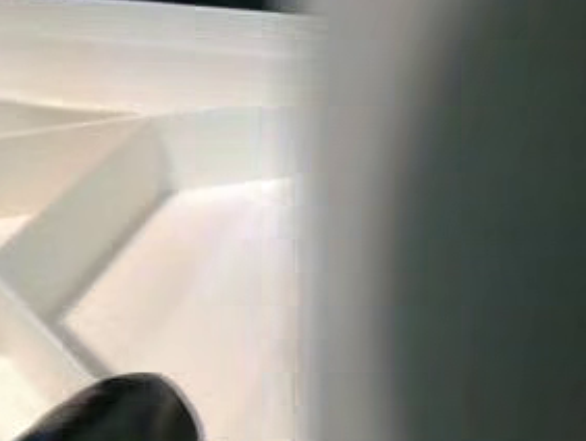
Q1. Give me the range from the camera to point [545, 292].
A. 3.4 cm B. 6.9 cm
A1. B

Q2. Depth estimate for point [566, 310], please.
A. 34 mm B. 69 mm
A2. B

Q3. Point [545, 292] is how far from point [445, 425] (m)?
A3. 0.016 m

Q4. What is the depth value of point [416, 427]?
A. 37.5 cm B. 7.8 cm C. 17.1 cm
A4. B

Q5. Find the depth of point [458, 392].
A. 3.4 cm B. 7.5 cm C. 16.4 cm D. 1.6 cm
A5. B

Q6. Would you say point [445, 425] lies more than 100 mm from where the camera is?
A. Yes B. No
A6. B

